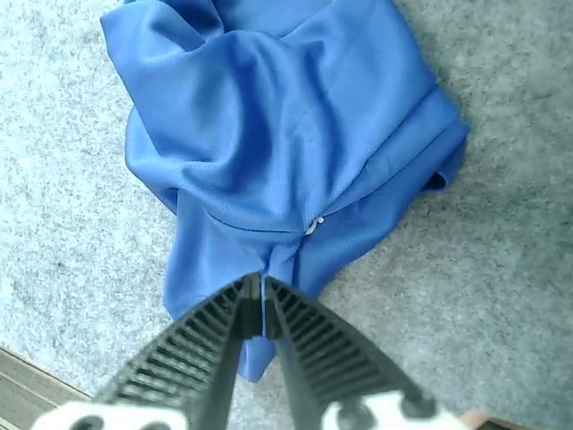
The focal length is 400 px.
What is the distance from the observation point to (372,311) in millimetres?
216

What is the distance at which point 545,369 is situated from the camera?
189mm

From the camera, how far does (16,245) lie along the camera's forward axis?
301 mm

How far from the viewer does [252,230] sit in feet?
0.578

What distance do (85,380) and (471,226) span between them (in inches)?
10.45

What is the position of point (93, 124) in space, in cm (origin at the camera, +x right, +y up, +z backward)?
(-13.0, 6.2, -27.7)

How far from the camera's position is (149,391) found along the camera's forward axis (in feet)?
0.264

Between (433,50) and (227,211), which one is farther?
(433,50)

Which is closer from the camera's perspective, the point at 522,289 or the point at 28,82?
the point at 522,289

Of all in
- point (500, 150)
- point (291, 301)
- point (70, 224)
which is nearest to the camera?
point (291, 301)

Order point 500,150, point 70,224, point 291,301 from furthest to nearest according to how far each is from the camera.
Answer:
point 70,224 → point 500,150 → point 291,301

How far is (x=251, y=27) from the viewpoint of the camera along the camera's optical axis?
0.229 metres

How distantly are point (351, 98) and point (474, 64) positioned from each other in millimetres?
66

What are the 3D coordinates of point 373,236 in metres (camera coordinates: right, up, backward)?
(0.042, -0.010, -0.190)

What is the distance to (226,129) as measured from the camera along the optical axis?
0.587 ft

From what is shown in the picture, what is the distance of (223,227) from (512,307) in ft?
0.467

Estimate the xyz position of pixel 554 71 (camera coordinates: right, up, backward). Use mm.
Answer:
(125, 67, -187)

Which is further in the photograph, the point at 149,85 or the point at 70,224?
the point at 70,224

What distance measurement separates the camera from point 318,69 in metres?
0.198

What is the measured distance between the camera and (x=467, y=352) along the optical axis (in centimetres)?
19.9

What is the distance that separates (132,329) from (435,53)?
0.243m

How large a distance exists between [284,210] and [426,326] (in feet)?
0.323

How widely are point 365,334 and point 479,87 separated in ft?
0.452
